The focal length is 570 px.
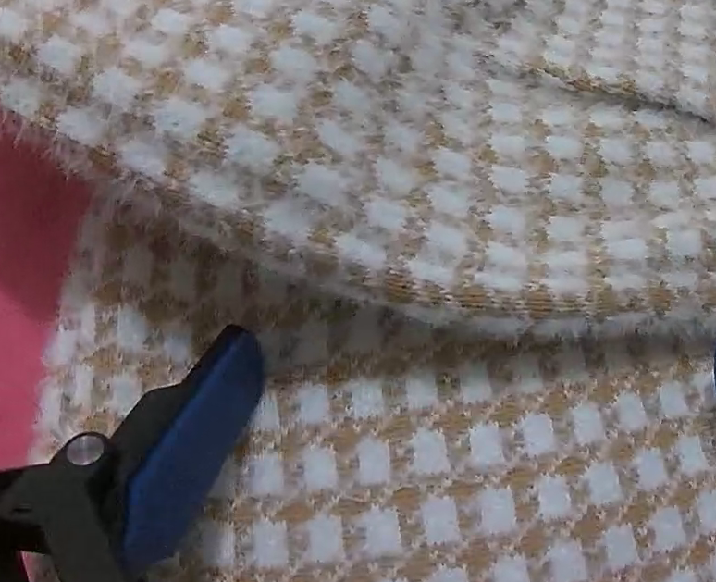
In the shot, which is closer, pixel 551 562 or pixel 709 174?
pixel 551 562

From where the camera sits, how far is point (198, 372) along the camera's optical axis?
0.324 feet

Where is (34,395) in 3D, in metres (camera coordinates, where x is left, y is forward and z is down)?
(0.070, 0.107, 0.025)

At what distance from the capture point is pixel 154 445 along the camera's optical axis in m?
0.08

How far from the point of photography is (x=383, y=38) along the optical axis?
0.366ft

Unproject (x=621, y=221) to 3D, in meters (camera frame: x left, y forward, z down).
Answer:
(-0.055, 0.110, -0.014)

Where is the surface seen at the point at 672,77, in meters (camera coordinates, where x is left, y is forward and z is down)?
(-0.082, 0.125, -0.055)

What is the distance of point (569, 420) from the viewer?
10.5cm

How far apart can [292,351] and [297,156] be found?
3.8cm

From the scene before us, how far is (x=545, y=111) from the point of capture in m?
0.12

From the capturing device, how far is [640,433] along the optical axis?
0.338ft

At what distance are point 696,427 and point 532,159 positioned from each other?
6.9cm

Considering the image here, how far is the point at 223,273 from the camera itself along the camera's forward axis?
0.12 meters

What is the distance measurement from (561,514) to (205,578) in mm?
66

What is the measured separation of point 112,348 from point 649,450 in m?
0.11

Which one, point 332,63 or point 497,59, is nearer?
point 332,63

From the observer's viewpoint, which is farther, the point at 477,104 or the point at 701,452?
the point at 477,104

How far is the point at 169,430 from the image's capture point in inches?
3.37

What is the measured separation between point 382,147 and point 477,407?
53 millimetres

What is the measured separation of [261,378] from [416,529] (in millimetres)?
40

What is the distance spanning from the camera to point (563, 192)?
11.3 cm
